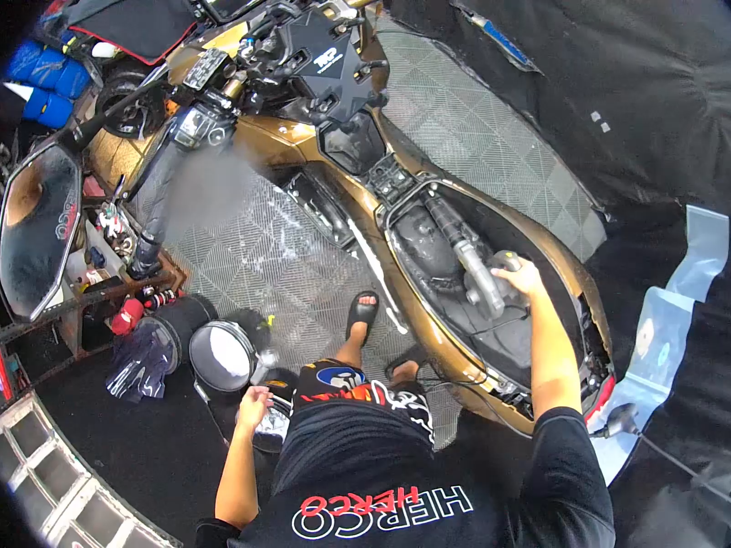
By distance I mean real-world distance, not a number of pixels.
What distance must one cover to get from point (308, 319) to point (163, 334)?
740 mm

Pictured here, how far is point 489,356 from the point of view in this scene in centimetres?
70.4

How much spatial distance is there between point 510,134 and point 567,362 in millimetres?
1450

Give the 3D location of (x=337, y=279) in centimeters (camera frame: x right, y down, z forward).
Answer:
(-13.9, 2.7, 139.0)

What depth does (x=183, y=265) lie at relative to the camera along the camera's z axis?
1365mm

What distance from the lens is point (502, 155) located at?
1.336 m

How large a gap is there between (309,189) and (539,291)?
0.846 meters

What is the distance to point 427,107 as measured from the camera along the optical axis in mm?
1295

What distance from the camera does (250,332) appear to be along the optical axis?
1394mm

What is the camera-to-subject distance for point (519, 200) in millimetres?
1373

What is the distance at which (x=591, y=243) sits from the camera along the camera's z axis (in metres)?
1.448

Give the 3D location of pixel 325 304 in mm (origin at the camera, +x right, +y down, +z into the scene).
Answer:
(-202, 152, 1416)

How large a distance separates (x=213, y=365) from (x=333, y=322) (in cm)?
66.2

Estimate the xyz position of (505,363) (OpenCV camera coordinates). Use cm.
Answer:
(38.0, 24.9, 67.8)

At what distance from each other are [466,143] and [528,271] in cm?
102.3

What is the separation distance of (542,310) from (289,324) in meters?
1.215

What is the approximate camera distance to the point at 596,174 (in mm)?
1267

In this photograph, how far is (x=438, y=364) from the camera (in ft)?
2.164
